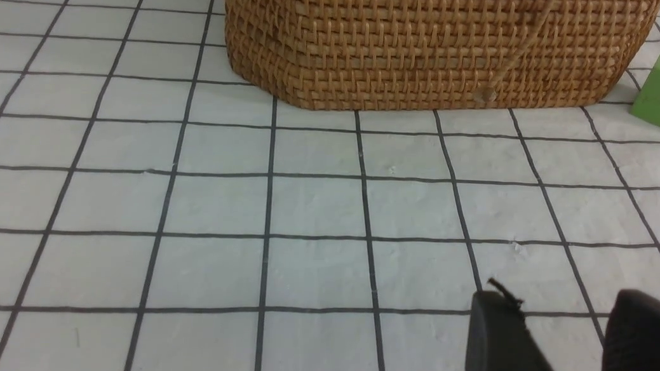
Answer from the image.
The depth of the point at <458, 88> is three hundred forty millimetres.
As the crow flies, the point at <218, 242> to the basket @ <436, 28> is one hundred sixty-three millimetres.
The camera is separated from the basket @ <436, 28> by three hundred twelve millimetres.
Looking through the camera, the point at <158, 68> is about three hundred fifty-nine millimetres away.
